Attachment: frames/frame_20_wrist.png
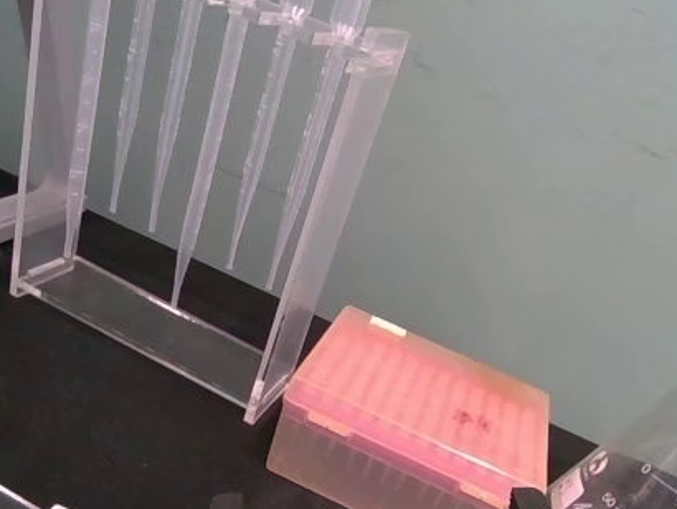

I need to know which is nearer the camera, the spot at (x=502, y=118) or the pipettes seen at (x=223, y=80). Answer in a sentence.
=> Between the spot at (x=502, y=118) and the pipettes seen at (x=223, y=80), the one that comes first in depth is the pipettes seen at (x=223, y=80).
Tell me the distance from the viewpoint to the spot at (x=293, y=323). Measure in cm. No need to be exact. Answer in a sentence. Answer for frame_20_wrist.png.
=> From the lens, the spot at (x=293, y=323) is about 30 centimeters away.
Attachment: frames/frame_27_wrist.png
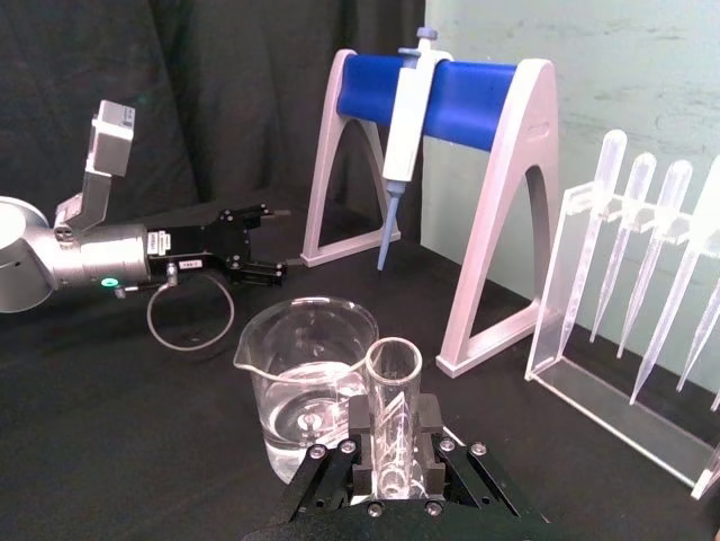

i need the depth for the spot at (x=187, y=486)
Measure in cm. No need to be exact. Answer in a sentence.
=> From where the picture was taken, the spot at (x=187, y=486) is about 34 centimeters away.
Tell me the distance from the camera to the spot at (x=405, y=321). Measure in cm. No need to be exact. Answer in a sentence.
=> The picture puts the spot at (x=405, y=321) at a depth of 53 centimeters.
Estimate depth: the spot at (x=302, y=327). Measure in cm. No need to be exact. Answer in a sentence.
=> The spot at (x=302, y=327) is at a depth of 35 centimeters.
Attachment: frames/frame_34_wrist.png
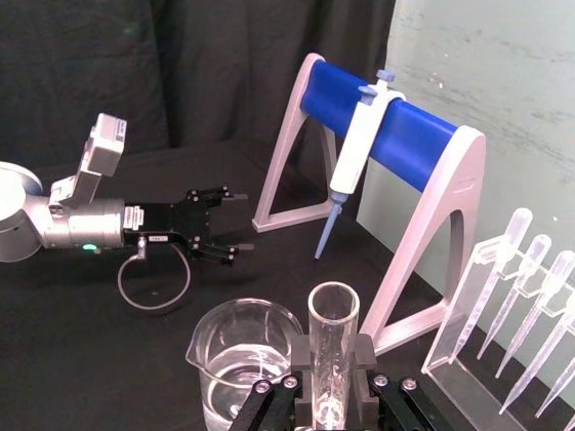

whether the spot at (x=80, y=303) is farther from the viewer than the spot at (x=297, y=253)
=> Nope
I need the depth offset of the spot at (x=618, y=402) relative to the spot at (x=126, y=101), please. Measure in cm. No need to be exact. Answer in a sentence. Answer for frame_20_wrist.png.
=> The spot at (x=618, y=402) is farther from the camera than the spot at (x=126, y=101) by 29 centimeters.
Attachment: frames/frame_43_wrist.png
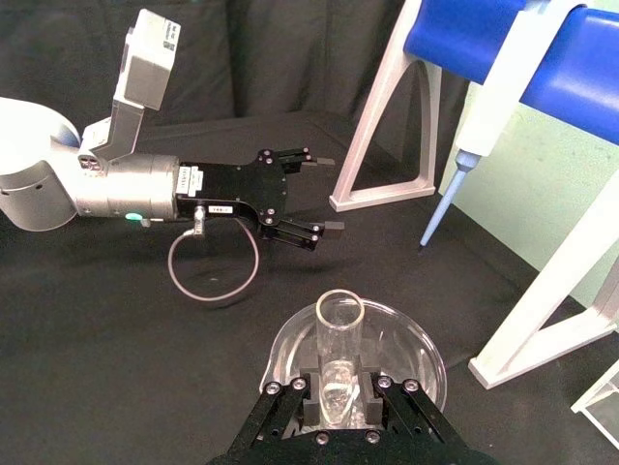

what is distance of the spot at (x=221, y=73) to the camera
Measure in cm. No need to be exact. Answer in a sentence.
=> Relative to the camera, the spot at (x=221, y=73) sits at a depth of 70 centimeters.
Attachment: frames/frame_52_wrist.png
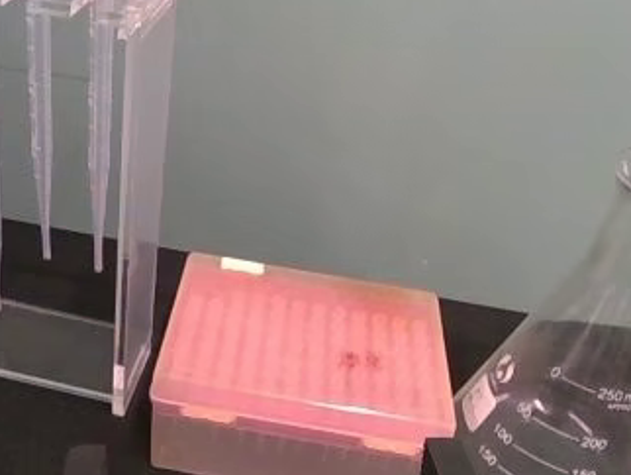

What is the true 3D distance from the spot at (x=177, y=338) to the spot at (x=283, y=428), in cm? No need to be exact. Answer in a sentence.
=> The real-world distance between the spot at (x=177, y=338) and the spot at (x=283, y=428) is approximately 5 centimeters.
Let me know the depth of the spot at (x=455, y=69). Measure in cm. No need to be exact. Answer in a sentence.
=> Along the camera's viewing axis, the spot at (x=455, y=69) is 59 centimeters out.
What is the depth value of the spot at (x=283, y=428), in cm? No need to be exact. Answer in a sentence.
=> Measured from the camera, the spot at (x=283, y=428) is 26 centimeters away.
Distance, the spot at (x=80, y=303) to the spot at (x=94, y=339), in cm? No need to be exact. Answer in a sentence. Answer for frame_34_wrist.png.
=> A string stretched from the spot at (x=80, y=303) to the spot at (x=94, y=339) would measure 7 centimeters.
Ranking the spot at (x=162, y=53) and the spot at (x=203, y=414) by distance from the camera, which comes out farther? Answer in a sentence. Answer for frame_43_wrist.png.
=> Out of the spot at (x=162, y=53) and the spot at (x=203, y=414), the one further from the camera is the spot at (x=203, y=414).
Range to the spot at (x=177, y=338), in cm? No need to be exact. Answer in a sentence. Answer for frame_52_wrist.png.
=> The distance from the camera to the spot at (x=177, y=338) comes out to 27 centimeters.
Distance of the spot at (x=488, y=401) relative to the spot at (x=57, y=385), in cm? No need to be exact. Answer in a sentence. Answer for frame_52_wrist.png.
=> The segment joining the spot at (x=57, y=385) and the spot at (x=488, y=401) has a length of 19 centimeters.
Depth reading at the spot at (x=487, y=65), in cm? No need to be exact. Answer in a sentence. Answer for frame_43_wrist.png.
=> The depth of the spot at (x=487, y=65) is 33 centimeters.
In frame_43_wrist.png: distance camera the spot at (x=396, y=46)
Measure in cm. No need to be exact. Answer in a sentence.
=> The camera sees the spot at (x=396, y=46) at a depth of 42 centimeters.
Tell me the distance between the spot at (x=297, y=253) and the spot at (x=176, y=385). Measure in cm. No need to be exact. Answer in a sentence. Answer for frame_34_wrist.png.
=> The estimated distance from the spot at (x=176, y=385) to the spot at (x=297, y=253) is 28 centimeters.
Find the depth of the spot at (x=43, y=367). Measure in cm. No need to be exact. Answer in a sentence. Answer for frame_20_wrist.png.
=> Relative to the camera, the spot at (x=43, y=367) sits at a depth of 33 centimeters.
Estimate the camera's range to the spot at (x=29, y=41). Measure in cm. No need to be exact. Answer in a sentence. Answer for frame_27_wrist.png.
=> The spot at (x=29, y=41) has a depth from the camera of 64 centimeters.
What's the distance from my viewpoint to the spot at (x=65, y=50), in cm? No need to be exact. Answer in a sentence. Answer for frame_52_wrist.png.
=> Seen from the camera, the spot at (x=65, y=50) lies at a depth of 66 centimeters.
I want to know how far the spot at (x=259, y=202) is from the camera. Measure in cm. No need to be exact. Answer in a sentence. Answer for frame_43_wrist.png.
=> The range from the camera to the spot at (x=259, y=202) is 34 centimeters.
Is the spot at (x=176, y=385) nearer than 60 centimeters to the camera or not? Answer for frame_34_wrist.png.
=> Yep
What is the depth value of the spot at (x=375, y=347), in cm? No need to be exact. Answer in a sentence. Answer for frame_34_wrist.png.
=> Relative to the camera, the spot at (x=375, y=347) sits at a depth of 48 centimeters.
